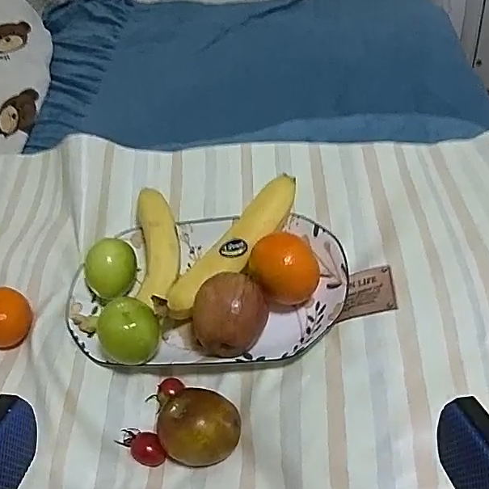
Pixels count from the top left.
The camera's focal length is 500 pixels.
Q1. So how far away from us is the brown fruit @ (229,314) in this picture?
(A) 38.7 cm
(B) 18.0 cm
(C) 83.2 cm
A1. (A) 38.7 cm

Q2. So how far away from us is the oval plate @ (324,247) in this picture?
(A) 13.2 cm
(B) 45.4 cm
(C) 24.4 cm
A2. (B) 45.4 cm

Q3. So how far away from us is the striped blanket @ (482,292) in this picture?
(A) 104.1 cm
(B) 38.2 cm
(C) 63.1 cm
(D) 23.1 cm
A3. (B) 38.2 cm

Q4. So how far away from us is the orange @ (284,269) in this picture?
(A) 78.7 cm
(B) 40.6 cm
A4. (B) 40.6 cm

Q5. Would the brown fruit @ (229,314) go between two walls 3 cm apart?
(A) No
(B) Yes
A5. (A) No

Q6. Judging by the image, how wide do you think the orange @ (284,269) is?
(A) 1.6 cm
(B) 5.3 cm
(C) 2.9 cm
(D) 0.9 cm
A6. (B) 5.3 cm

